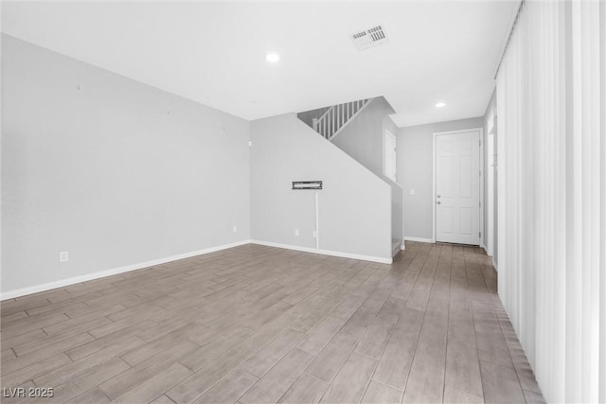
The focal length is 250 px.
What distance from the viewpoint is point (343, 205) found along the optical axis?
4750mm

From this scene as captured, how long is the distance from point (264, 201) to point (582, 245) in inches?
202

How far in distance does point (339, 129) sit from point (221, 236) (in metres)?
3.68

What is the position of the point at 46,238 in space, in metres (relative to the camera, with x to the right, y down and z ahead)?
(-3.10, 0.45, 2.99)

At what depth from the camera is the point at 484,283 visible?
3.30 m

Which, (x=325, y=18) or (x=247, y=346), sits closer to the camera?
(x=247, y=346)

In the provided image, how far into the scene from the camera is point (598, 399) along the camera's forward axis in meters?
0.96

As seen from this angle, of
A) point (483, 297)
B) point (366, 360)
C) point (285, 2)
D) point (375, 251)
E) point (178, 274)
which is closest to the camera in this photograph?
point (366, 360)

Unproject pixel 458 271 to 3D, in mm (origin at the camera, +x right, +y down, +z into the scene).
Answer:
(2401, 1066, 3814)

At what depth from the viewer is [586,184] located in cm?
105

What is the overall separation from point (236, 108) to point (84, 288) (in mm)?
3841

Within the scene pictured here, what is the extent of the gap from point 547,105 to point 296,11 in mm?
2133

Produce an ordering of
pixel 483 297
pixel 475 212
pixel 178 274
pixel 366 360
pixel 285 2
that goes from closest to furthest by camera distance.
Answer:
pixel 366 360 < pixel 285 2 < pixel 483 297 < pixel 178 274 < pixel 475 212

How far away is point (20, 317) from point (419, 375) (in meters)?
3.56

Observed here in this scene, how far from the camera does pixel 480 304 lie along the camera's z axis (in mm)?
2686

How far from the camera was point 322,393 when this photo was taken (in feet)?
4.78

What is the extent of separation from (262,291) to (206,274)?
1123mm

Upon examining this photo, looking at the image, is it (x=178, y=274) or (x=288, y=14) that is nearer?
(x=288, y=14)

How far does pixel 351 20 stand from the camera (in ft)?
8.06

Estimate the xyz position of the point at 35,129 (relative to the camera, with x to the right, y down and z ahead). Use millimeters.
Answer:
(-3157, -860, 2920)

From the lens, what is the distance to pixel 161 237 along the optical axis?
4.21 metres

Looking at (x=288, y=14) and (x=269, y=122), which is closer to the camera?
(x=288, y=14)

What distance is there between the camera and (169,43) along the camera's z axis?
2.86m
